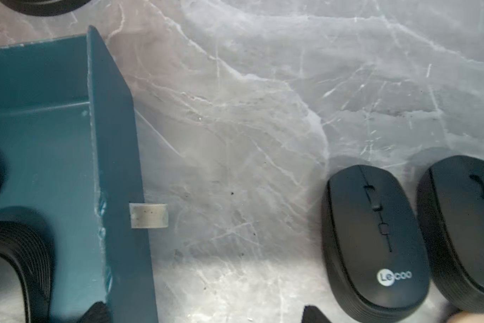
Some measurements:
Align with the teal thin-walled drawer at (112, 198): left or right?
Left.
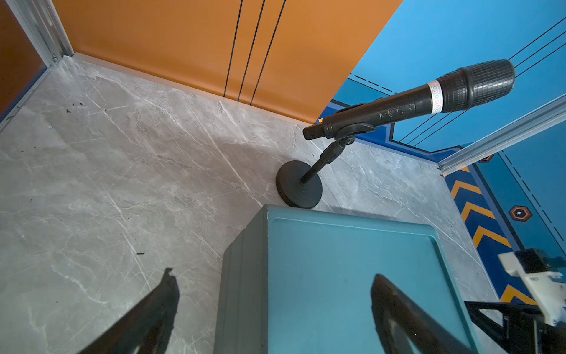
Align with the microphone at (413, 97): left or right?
Right.
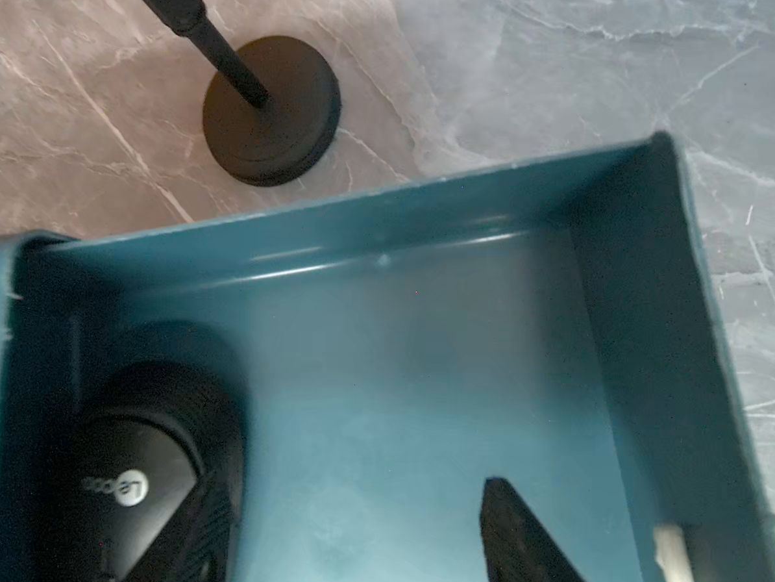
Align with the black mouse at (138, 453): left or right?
Left.
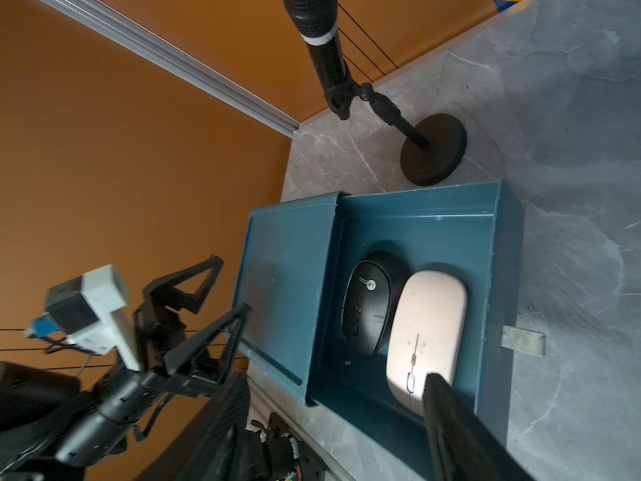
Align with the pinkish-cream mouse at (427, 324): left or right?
Right.
